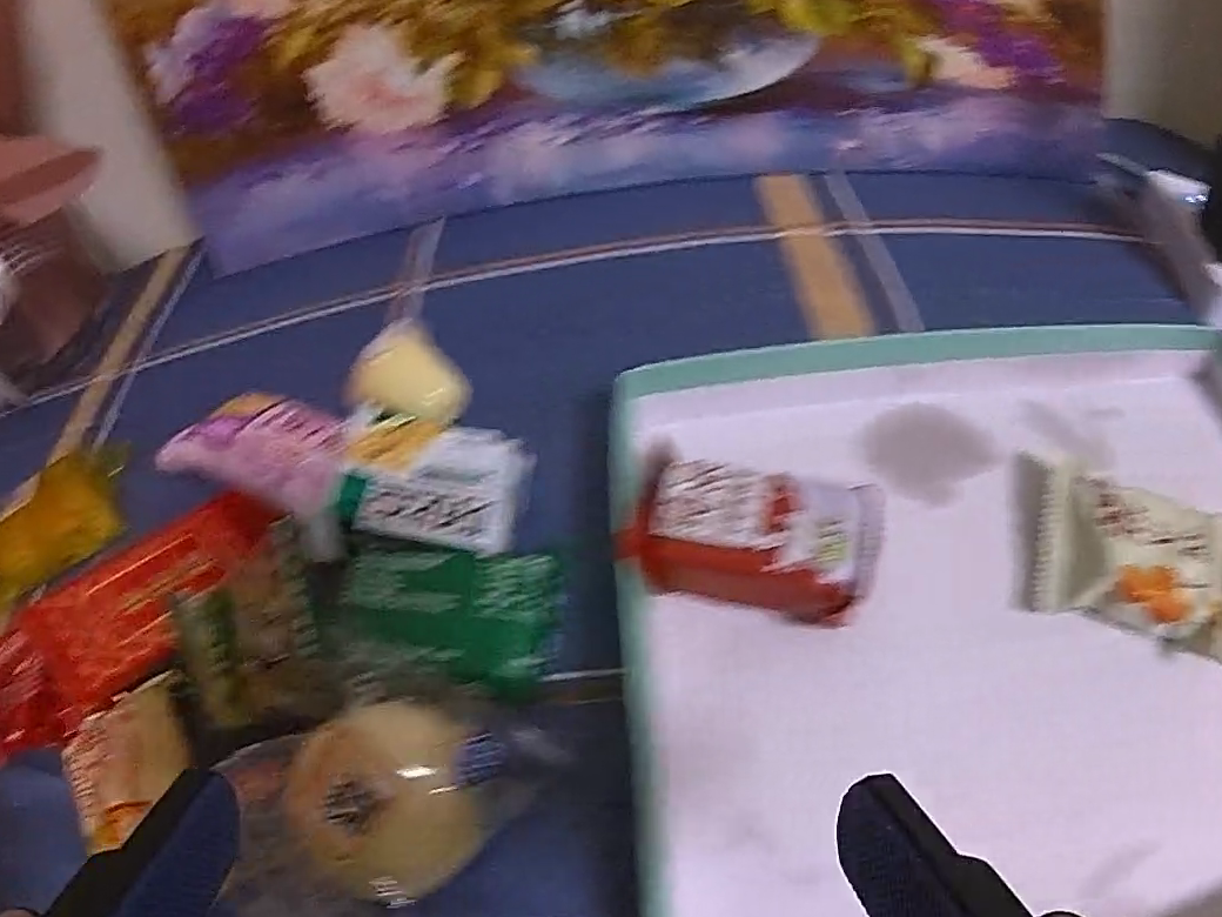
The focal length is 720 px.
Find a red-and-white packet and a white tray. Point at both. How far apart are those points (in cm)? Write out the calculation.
Red-and-white packet: pixel (756, 541), depth: about 20.9 cm
White tray: pixel (794, 832), depth: about 18.6 cm
Difference across the image: about 8.4 cm
Depth difference = 20.9 - 18.6 = 2.3 cm
Total distance = sqrt(difference across the image^2 + depth difference^2) = sqrt(8.4^2 + 2.3^2) = 8.7 cm
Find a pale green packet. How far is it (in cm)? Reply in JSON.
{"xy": [1132, 559], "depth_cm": 17.4}
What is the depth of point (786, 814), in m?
0.189
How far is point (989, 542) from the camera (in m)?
0.215
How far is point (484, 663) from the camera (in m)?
0.215
